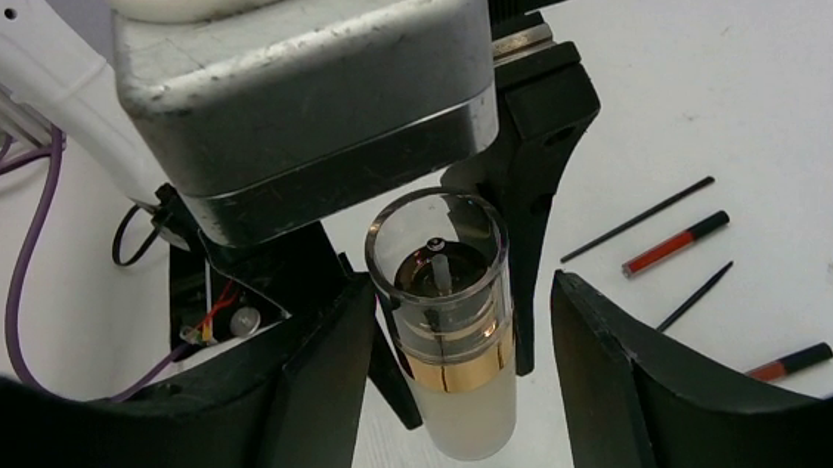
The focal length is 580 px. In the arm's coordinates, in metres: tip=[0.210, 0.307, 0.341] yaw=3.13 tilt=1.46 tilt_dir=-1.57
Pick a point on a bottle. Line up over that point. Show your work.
Bottle: at (454, 359)
Where the gripper would land: (460, 282)
Gap right in the image ≈ -0.004 m
Gap up in the image ≈ -0.017 m
Image right, in the arm's axes = (cos(yaw), sin(yaw)) = (cos(3.13), sin(3.13)) = (-1.000, 0.012)
Image up, in the arm's axes = (-sin(yaw), cos(yaw)) = (-0.012, -1.000)
Move = gap right × image right + gap up × image up = -0.004 × (-1.000, 0.012) + (-0.017) × (-0.012, -1.000) = (0.004, 0.017) m
New position = tip + move = (0.210, 0.307) + (0.004, 0.017) = (0.214, 0.324) m
Length of the move = √(0.004² + 0.017²) = 0.017 m
Lined up before the move (within 0.02 m)? 0.017 < 0.02, so yes
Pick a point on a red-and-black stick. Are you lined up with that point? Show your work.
Red-and-black stick: at (675, 244)
Where the gripper would land: (460, 282)
Gap right in the image ≈ 0.127 m
Gap up in the image ≈ 0.184 m
Image right, in the arm's axes = (cos(yaw), sin(yaw)) = (cos(3.13), sin(3.13)) = (-1.000, 0.012)
Image up, in the arm's axes = (-sin(yaw), cos(yaw)) = (-0.012, -1.000)
Move = gap right × image right + gap up × image up = 0.127 × (-1.000, 0.012) + 0.184 × (-0.012, -1.000) = (-0.129, -0.182) m
New position = tip + move = (0.210, 0.307) + (-0.129, -0.182) = (0.081, 0.125) m
Length of the move = √((-0.129)² + (-0.182)²) = 0.223 m
Lined up (within 0.02 m)? 0.223 ≥ 0.02, so no
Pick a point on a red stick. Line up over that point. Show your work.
Red stick: at (790, 362)
Where the gripper would land: (460, 282)
Gap right in the image ≈ 0.190 m
Gap up in the image ≈ 0.077 m (measured in the arm's xy plane; from this camera angle, the point appears below the landing spot)
Image right, in the arm's axes = (cos(yaw), sin(yaw)) = (cos(3.13), sin(3.13)) = (-1.000, 0.012)
Image up, in the arm's axes = (-sin(yaw), cos(yaw)) = (-0.012, -1.000)
Move = gap right × image right + gap up × image up = 0.190 × (-1.000, 0.012) + 0.077 × (-0.012, -1.000) = (-0.191, -0.075) m
New position = tip + move = (0.210, 0.307) + (-0.191, -0.075) = (0.019, 0.232) m
Length of the move = √((-0.191)² + (-0.075)²) = 0.205 m
Lined up before the move (within 0.02 m)? 0.205 ≥ 0.02, so no
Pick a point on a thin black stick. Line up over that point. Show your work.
Thin black stick: at (638, 219)
Where the gripper would land: (460, 282)
Gap right in the image ≈ 0.102 m
Gap up in the image ≈ 0.217 m
Image right, in the arm's axes = (cos(yaw), sin(yaw)) = (cos(3.13), sin(3.13)) = (-1.000, 0.012)
Image up, in the arm's axes = (-sin(yaw), cos(yaw)) = (-0.012, -1.000)
Move = gap right × image right + gap up × image up = 0.102 × (-1.000, 0.012) + 0.217 × (-0.012, -1.000) = (-0.105, -0.216) m
New position = tip + move = (0.210, 0.307) + (-0.105, -0.216) = (0.105, 0.091) m
Length of the move = √((-0.105)² + (-0.216)²) = 0.240 m
Lined up before the move (within 0.02 m)? 0.240 ≥ 0.02, so no
